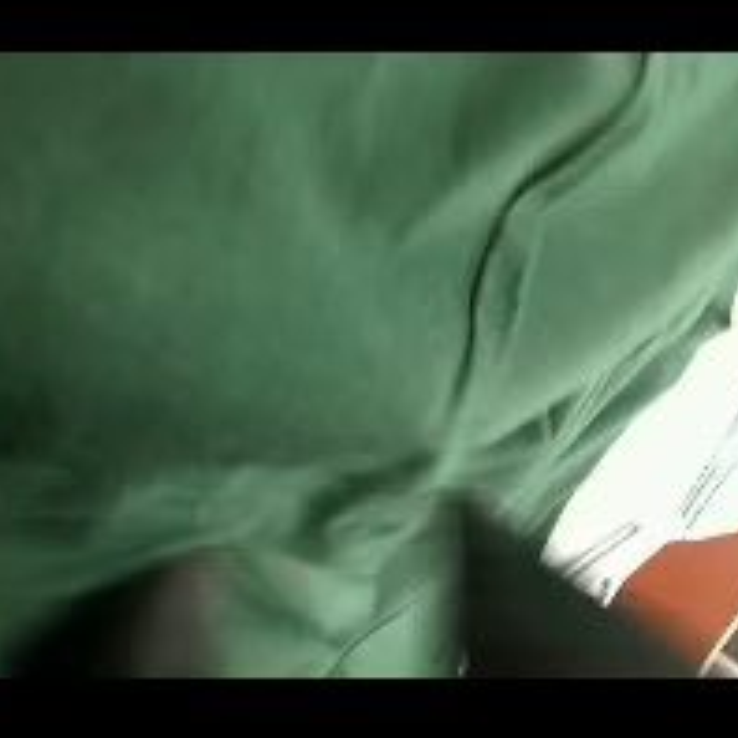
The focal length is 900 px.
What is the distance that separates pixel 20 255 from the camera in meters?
0.137

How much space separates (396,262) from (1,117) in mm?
118

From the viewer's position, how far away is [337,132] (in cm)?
18.0

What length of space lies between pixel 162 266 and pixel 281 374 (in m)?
0.057

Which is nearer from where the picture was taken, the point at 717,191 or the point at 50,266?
the point at 50,266

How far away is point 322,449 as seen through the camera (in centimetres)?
24.9

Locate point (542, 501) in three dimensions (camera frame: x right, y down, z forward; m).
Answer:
(0.091, 0.070, 0.475)

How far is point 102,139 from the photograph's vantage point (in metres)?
0.137

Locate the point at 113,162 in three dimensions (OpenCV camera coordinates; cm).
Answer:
(-4.1, -3.3, 14.1)

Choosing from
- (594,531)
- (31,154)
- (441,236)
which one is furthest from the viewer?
(594,531)

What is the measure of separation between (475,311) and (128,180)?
153mm

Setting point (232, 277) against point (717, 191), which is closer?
point (232, 277)

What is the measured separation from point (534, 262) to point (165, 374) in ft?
0.512

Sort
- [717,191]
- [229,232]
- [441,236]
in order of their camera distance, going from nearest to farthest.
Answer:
[229,232]
[441,236]
[717,191]

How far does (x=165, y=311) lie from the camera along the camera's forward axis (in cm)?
16.9

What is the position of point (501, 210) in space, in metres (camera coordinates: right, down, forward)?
(0.038, -0.045, 0.258)

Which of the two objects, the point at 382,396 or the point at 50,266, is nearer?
the point at 50,266

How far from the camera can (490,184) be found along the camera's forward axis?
0.788 ft

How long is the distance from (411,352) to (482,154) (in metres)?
0.061

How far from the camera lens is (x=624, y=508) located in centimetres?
66.0

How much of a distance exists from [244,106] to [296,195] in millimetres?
28

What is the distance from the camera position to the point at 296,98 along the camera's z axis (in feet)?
0.543

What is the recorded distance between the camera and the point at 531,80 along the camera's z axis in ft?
0.746
